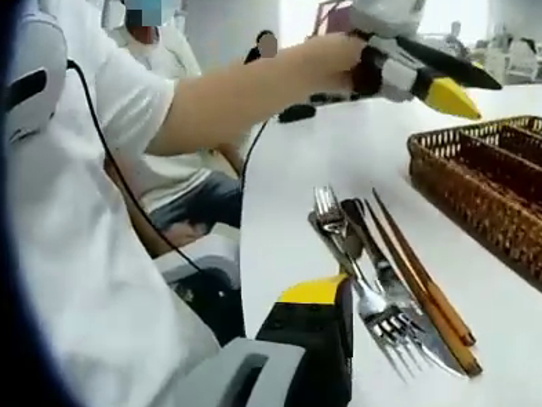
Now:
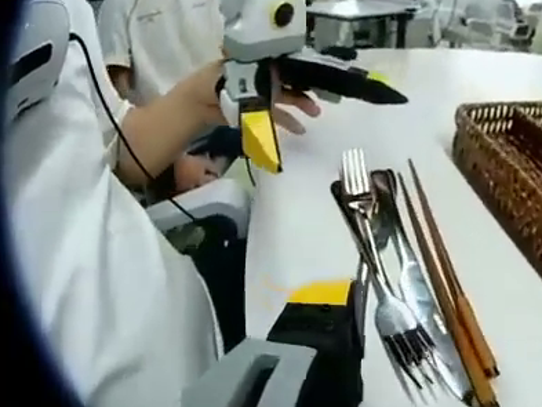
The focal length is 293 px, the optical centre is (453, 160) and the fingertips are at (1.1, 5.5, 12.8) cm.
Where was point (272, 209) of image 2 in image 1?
[257, 241]
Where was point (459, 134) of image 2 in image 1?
[413, 160]
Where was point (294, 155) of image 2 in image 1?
[271, 198]
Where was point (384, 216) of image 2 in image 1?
[357, 234]
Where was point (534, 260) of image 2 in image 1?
[491, 247]
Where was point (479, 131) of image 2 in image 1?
[429, 154]
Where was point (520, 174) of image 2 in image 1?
[471, 182]
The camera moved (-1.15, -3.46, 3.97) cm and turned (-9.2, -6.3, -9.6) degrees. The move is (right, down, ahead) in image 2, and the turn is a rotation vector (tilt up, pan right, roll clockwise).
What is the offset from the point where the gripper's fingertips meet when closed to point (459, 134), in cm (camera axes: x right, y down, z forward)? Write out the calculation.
In image 1: (413, 160)
Lens distortion: small
With the camera's turn undone = (413, 160) rotated by (9.2, 6.3, 9.6) degrees = (450, 109)
Shift in y = 109 - 134 = -25 px
Pixels from centre = 109 - 160 = -51 px
Depth = (focal length * move down - pixels from centre * move ahead) / shift = (293 * (-3.46) - (-51) * 3.97) / (-25) = (-1013.78 - (-202.47)) / (-25) = -811.31 / (-25) = 32.5 cm
Right of the camera = (x - centre x) * depth / focal length = (459 - 453) * 32.5 / 293 = 0.7 cm
Down from the camera = (y - centre y) * depth / focal length = (134 - 160) * 32.5 / 293 = -2.9 cm
From the fingertips = (right, down, depth) - fingertips = (0.7, -2.9, 32.5) - (1.1, 5.5, 12.8) = (-0.4, -8.4, 19.7) cm
Between the fingers? no
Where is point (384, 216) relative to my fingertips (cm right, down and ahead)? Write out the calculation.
In image 1: (357, 234)
Lens distortion: small
With the camera's turn undone = (357, 234) rotated by (9.2, 6.3, 9.6) degrees = (387, 171)
Shift in y = 171 - 216 = -45 px
Pixels from centre = 171 - 160 = 11 px
Depth = (focal length * move down - pixels from centre * move ahead) / shift = (293 * (-3.46) - 11 * 3.97) / (-45) = (-1013.78 - 43.67) / (-45) = -1057.45 / (-45) = 23.5 cm
Right of the camera ≈ -5.7 cm
Down from the camera ≈ 4.7 cm
From the fingertips = (right, down, depth) - fingertips = (-5.7, 4.7, 23.5) - (1.1, 5.5, 12.8) = (-6.8, -0.8, 10.7) cm
Between the fingers? no
